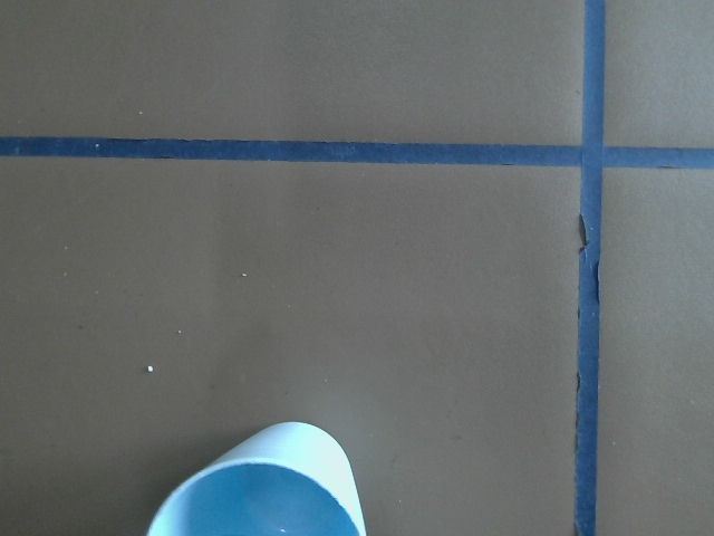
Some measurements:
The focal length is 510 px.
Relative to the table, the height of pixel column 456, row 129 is 0 centimetres.
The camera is 25 centimetres above the table.
